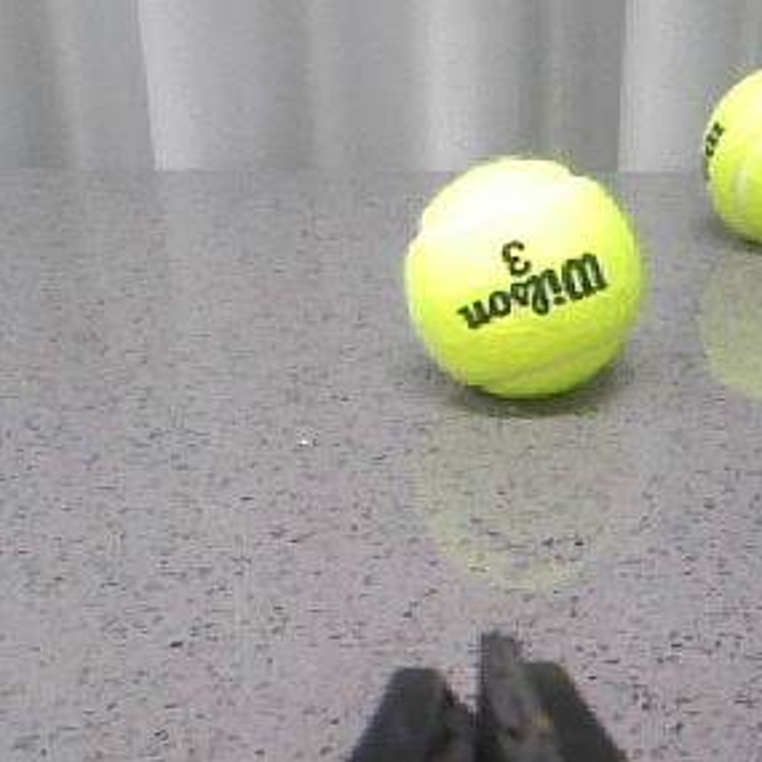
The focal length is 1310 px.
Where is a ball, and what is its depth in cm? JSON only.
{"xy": [525, 279], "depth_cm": 34.8}
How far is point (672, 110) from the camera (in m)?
0.616
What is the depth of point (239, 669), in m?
0.260
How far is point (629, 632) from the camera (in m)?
0.271
